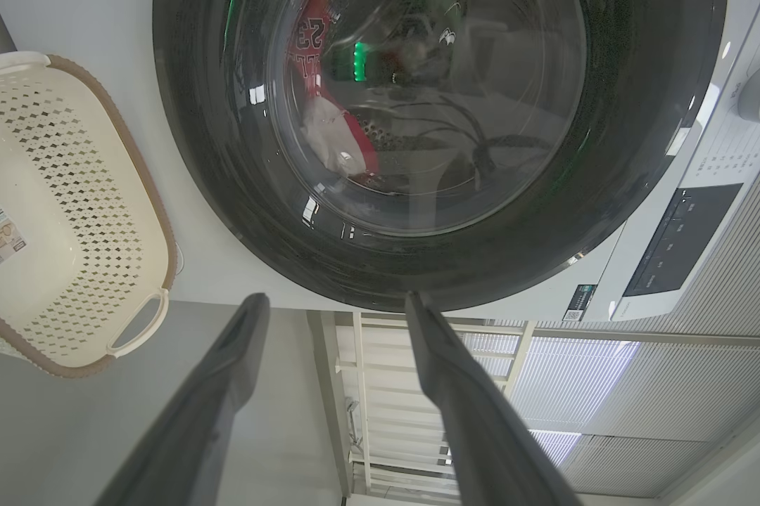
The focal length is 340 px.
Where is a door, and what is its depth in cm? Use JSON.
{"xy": [224, 190], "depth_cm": 35.5}
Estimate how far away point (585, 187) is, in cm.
30.2
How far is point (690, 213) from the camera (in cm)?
33.3
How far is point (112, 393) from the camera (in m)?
0.516
